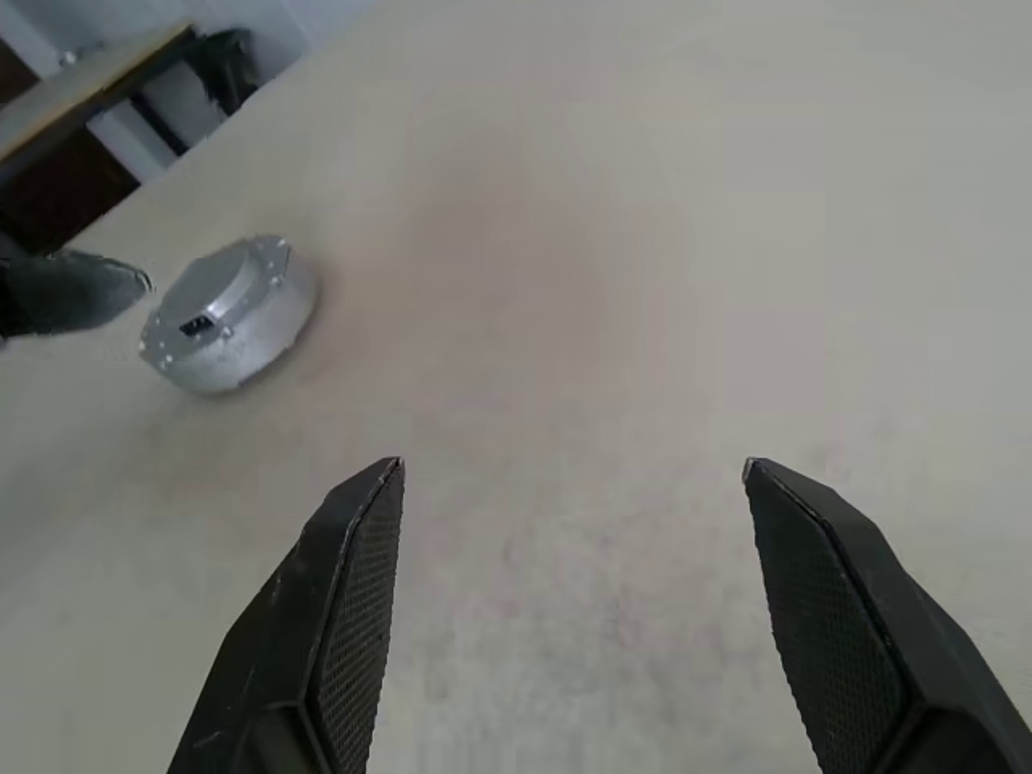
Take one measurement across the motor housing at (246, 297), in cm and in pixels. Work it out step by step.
Real span ≈ 8.4 cm
Opposite edges: (168, 377), (294, 250)
Apparent span = √((294 − 168)² + (377 − 250)²) = 179 px
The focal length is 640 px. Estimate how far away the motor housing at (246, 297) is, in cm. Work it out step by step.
Depth = focal length × real span ÷ apparent span = 640 × 8.4 ÷ 179 = 30.0 cm
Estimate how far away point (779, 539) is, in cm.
9.1
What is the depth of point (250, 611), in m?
0.071
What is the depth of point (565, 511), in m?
0.191
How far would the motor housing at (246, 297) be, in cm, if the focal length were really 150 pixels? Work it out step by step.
Depth = focal length × real span ÷ apparent span = 150 × 8.4 ÷ 179 = 7.0 cm
